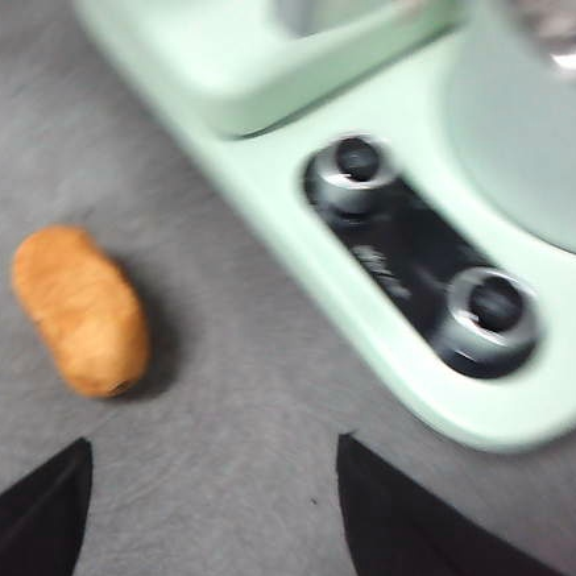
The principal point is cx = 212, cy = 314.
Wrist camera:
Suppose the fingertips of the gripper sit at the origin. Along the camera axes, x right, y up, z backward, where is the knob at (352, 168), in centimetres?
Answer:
(6.2, 9.5, -14.3)
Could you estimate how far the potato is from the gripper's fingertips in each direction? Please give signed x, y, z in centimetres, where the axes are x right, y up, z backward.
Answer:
(-6.0, 3.3, -15.1)
